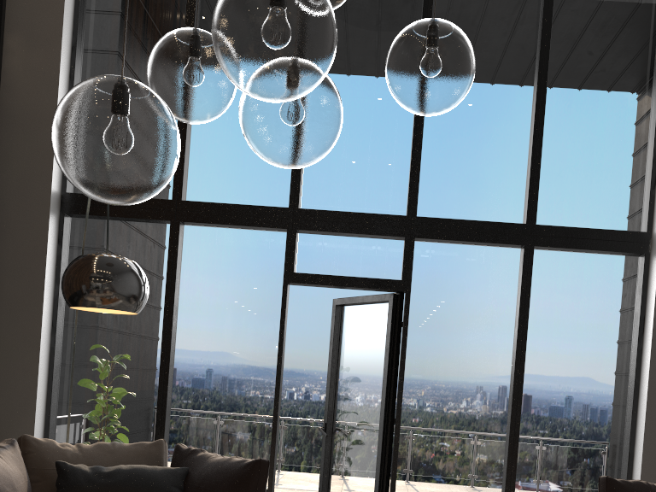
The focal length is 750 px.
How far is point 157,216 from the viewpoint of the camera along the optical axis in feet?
18.4

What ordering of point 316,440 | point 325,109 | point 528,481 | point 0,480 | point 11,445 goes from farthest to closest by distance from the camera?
point 316,440 > point 528,481 > point 11,445 > point 0,480 > point 325,109

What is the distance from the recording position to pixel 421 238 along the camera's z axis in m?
5.49

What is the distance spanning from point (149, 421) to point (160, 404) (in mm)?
202

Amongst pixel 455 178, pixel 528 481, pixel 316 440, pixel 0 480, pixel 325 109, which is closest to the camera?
pixel 325 109

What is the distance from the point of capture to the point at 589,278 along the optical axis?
5469 mm

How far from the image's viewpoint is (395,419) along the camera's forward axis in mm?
5264

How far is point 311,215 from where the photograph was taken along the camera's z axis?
18.2ft

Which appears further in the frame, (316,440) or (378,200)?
(316,440)

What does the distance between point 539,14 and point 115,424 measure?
4.34 metres

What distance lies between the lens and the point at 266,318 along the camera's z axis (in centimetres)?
555

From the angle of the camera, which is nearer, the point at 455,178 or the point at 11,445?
the point at 11,445

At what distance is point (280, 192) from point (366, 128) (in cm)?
78

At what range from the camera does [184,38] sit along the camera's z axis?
205 centimetres

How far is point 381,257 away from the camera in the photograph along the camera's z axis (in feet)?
18.3

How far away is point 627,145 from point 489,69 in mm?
1143

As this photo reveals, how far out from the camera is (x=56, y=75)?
18.6 ft

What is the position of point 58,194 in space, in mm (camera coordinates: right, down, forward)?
(-1956, -358, 5644)

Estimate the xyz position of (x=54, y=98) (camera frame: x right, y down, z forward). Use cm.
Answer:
(-194, -102, 564)

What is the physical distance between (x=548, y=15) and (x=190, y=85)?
4337mm

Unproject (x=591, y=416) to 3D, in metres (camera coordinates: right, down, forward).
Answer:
(1.92, 1.22, 5.29)

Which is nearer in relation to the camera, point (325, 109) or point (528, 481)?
point (325, 109)

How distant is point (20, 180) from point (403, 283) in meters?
2.82
